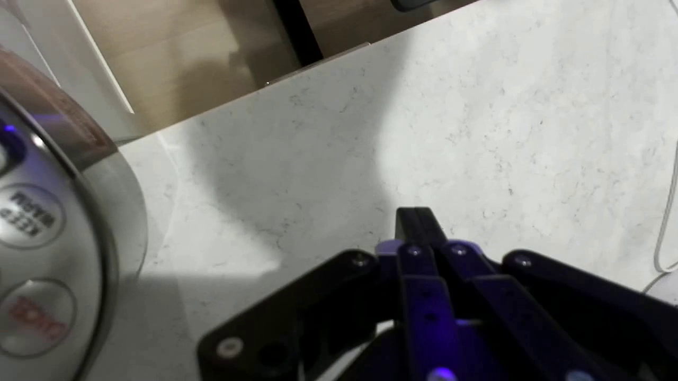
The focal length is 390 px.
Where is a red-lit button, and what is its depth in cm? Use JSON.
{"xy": [38, 306], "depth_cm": 11.5}
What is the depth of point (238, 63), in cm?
119.7
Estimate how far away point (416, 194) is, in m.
0.359
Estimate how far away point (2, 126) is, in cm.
12.3
